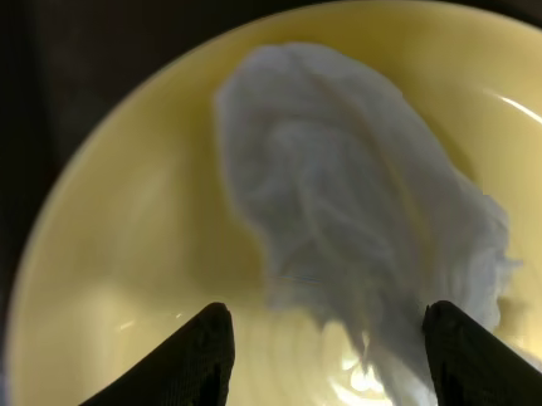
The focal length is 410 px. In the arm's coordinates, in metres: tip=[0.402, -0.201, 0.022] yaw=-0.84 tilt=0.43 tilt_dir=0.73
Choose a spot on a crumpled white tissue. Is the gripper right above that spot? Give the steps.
Crumpled white tissue: pixel (347, 205)
Where the gripper would land: (321, 310)
Error right in the picture ≈ 0.006 m
Error up in the picture ≈ 0.027 m
Picture right, in the arm's axes = (cos(yaw), sin(yaw)) = (cos(-0.84), sin(-0.84)) = (0.667, -0.745)
Picture up, in the arm's axes = (-sin(yaw), cos(yaw)) = (0.745, 0.667)
Move = error right · picture right + error up · picture up = 0.006 · (0.667, -0.745) + 0.027 · (0.745, 0.667) = (0.024, 0.014) m
Goal = tip + move = (0.402, -0.201) + (0.024, 0.014) = (0.426, -0.187) m
Length of the move = √(0.024² + 0.014²) = 0.028 m
Lined up (within 0.02 m)? 0.028 ≥ 0.02, so no
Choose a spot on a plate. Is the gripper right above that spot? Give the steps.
Plate: pixel (108, 230)
Where the gripper would land: (321, 310)
Error right in the picture ≈ -0.054 m
Error up in the picture ≈ 0.020 m
Picture right, in the arm's axes = (cos(yaw), sin(yaw)) = (cos(-0.84), sin(-0.84)) = (0.667, -0.745)
Picture up, in the arm's axes = (-sin(yaw), cos(yaw)) = (0.745, 0.667)
Move = error right · picture right + error up · picture up = -0.054 · (0.667, -0.745) + 0.020 · (0.745, 0.667) = (-0.021, 0.054) m
Goal = tip + move = (0.402, -0.201) + (-0.021, 0.054) = (0.381, -0.147) m
Length of the move = √((-0.021)² + 0.054²) = 0.058 m
Lined up (within 0.02 m)? 0.058 ≥ 0.02, so no
